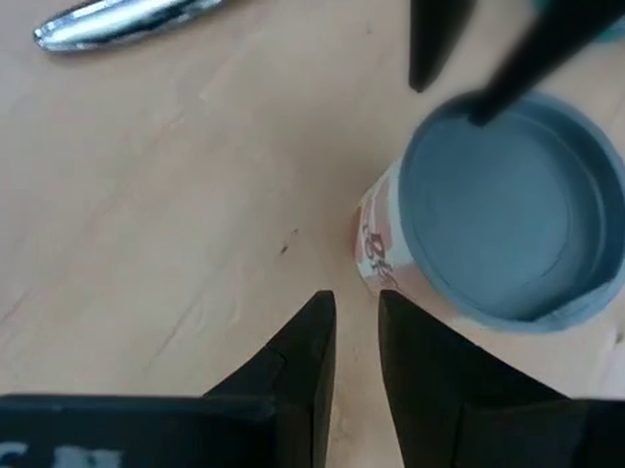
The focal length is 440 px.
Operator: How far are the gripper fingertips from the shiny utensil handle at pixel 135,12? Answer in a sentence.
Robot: The distance from the fingertips to the shiny utensil handle at pixel 135,12 is 5.2 inches.
